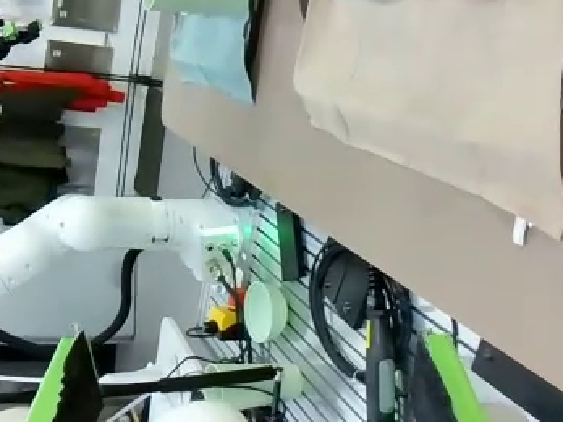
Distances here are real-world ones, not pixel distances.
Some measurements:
<question>Based on this photo, what's the distance between the spot at (277, 177) and the spot at (549, 377)?</question>
<answer>48.7 cm</answer>
<question>What's the as-the-crow-flies distance from the spot at (131, 201) to the spot at (44, 89)?</question>
<answer>331.8 cm</answer>
<question>Which is more close to camera, the spot at (549, 377) or the spot at (277, 177)?</question>
<answer>the spot at (549, 377)</answer>
<question>The spot at (131, 201) or the spot at (44, 89): which one is nearer the camera?</question>
<answer>the spot at (131, 201)</answer>
<question>Work out how far the spot at (380, 261) is from the camera's viewpoint.</question>
<answer>61.3 cm</answer>
